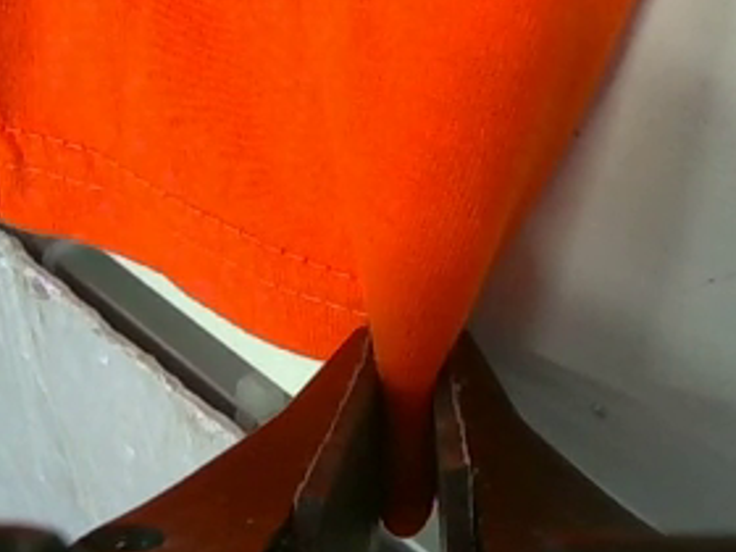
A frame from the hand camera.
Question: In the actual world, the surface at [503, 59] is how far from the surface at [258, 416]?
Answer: 11.1 centimetres

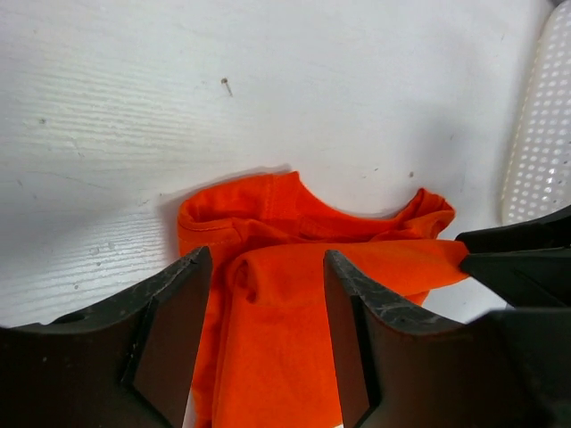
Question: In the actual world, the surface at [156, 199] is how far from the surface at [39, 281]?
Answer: 6.3 centimetres

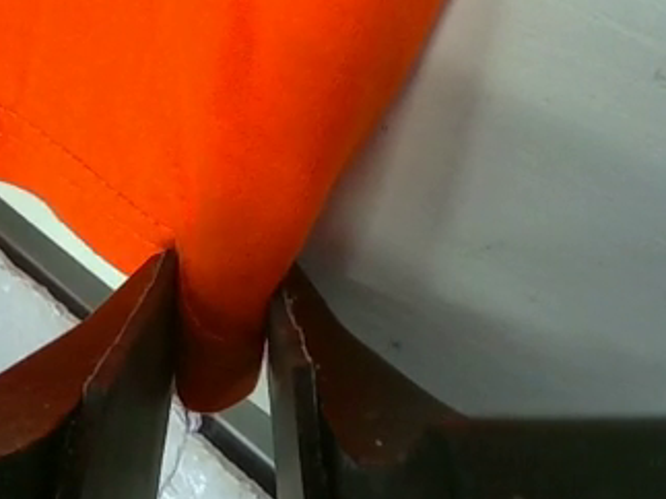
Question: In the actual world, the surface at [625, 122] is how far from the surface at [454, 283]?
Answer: 3.8 centimetres

